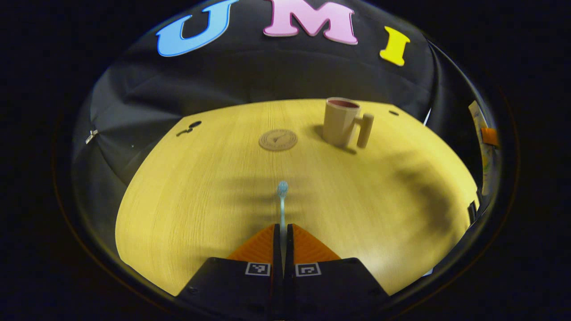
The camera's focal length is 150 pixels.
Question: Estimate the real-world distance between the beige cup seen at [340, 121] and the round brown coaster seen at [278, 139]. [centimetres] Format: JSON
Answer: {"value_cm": 14.7}

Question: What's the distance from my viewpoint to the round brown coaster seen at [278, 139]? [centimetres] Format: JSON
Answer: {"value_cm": 32.8}

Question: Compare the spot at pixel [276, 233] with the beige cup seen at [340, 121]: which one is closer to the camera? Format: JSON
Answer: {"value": "spot at pixel [276, 233]"}

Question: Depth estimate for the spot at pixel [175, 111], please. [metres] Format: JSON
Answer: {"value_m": 0.452}

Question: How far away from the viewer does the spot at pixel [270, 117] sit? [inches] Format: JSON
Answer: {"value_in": 17.0}

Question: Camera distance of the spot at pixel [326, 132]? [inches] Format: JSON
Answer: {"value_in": 11.9}

